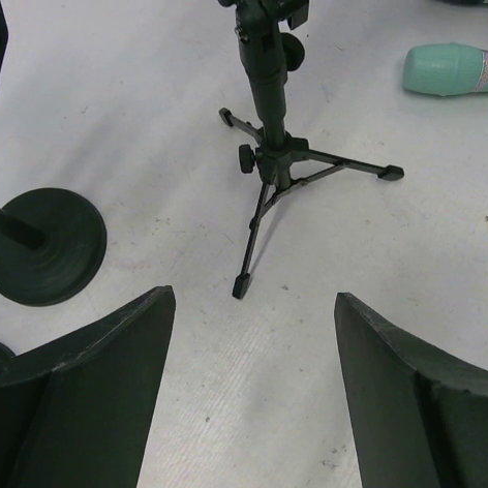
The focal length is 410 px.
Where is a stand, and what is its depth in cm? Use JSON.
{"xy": [46, 240], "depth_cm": 35.5}
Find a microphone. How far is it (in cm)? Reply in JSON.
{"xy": [438, 69], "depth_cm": 36.3}
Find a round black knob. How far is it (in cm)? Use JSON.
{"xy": [245, 154], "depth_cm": 32.7}
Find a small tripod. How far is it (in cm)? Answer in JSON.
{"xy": [271, 54], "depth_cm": 20.7}
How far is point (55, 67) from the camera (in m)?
0.43
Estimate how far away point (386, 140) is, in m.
0.38
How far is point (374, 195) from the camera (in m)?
0.37
